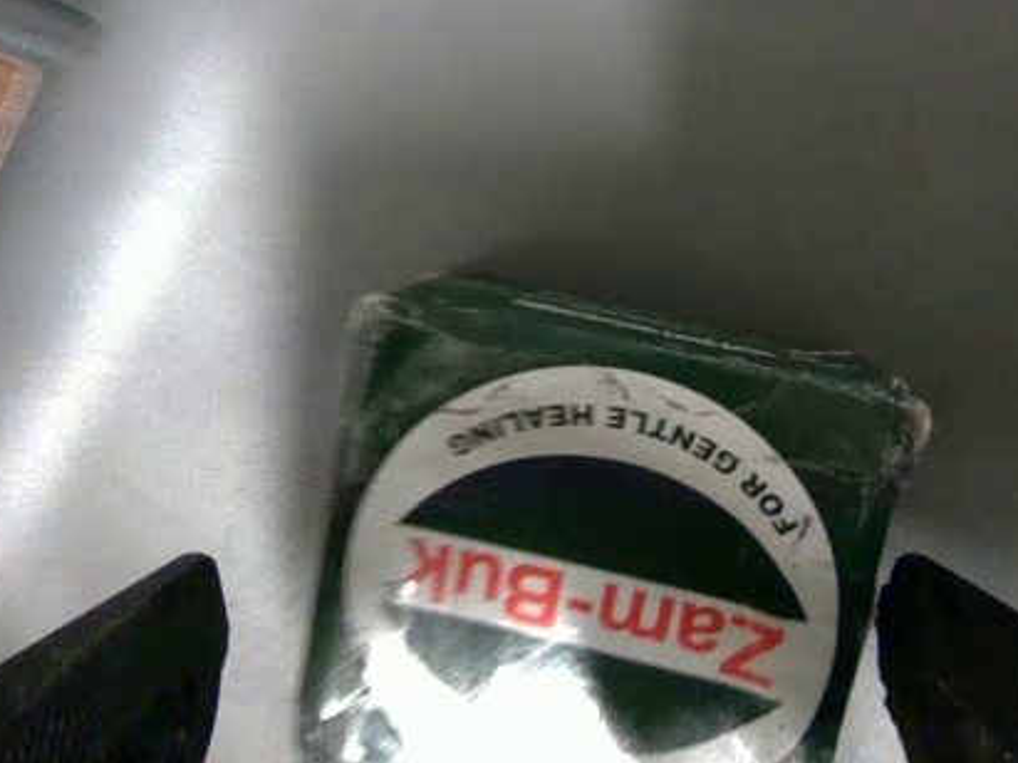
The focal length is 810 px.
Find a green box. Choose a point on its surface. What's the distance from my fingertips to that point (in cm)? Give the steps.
Where the fingertips would meet: pixel (535, 605), depth ≈ 9.5 cm
Green box: pixel (622, 471), depth ≈ 8.9 cm
Ahead = object depth - fingertip depth = 8.9 - 9.5 = -0.6 cm
Right of the fingertips ≈ 1.0 cm
Down from the fingertips ≈ -1.7 cm
Straight-line distance = √(ahead² + right² + down²) = √((-0.6)² + 1.0² + (-1.7)²) = 2.1 cm
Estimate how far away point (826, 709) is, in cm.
8.8
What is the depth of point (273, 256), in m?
0.115
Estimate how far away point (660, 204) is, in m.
0.109
